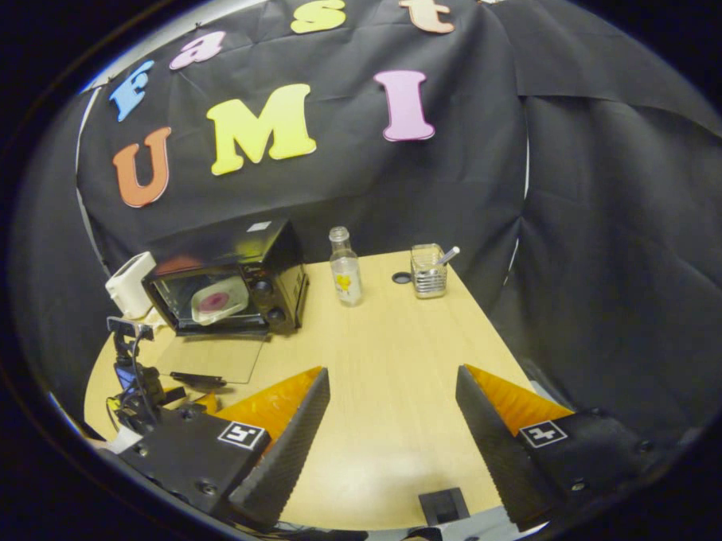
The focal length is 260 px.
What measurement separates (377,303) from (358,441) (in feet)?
1.171

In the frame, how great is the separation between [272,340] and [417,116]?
0.824m

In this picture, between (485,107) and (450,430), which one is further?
(485,107)

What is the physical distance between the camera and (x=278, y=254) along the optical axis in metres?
0.502

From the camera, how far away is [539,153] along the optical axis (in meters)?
0.646

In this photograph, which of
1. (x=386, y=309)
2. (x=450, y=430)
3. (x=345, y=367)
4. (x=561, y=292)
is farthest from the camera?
(x=561, y=292)

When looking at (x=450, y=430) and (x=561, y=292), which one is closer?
(x=450, y=430)

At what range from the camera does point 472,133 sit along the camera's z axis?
0.681 meters

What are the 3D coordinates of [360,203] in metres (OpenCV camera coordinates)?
(-0.006, -0.247, 0.802)

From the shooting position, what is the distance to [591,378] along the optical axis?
51.9 cm

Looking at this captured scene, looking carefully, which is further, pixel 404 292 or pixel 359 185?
pixel 359 185

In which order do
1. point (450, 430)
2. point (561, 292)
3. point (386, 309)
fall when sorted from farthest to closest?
point (561, 292) → point (386, 309) → point (450, 430)

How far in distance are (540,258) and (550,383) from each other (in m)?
0.594

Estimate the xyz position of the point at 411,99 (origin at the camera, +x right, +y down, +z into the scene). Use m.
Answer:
(0.142, -0.620, 0.622)

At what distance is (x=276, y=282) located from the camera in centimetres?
45.8

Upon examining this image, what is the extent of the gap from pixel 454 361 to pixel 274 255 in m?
0.401

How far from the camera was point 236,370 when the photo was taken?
0.438m

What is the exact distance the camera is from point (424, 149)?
71.5cm

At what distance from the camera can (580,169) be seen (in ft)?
1.639

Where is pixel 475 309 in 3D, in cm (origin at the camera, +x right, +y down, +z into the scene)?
(24.7, 9.5, 50.6)

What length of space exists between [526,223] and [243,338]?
1027 mm

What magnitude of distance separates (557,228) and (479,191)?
0.318m

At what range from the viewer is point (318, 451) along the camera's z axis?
273 millimetres
